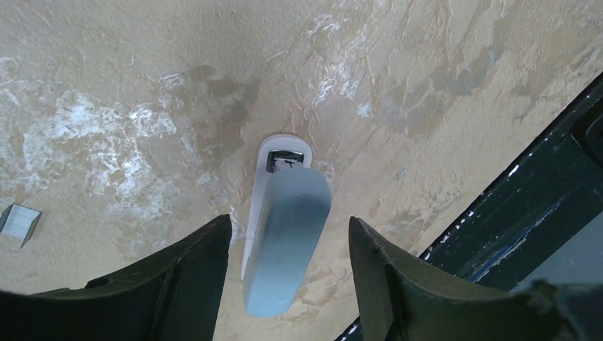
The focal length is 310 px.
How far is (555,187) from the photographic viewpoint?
0.775 feet

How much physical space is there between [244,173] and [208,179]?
0.067 ft

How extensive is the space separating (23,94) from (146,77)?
0.05m

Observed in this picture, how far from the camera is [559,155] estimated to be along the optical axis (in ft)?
0.74

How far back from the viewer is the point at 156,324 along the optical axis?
2.79 inches

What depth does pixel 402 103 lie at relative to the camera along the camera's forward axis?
7.07 inches

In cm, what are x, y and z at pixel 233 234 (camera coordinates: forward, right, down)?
(19.4, -4.6, 3.9)

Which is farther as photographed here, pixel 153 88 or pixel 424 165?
pixel 424 165

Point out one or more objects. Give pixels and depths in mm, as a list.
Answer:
- mottled beige table [427, 71]: 174 mm

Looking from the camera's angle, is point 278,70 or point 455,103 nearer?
point 278,70

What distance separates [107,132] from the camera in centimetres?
14.9

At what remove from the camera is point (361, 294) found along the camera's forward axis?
0.365 feet

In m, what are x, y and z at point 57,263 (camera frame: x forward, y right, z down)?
(0.175, -0.144, 0.052)

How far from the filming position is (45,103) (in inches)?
5.42

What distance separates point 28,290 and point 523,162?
0.33 meters

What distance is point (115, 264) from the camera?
184mm

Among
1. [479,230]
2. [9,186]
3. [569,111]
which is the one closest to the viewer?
[9,186]
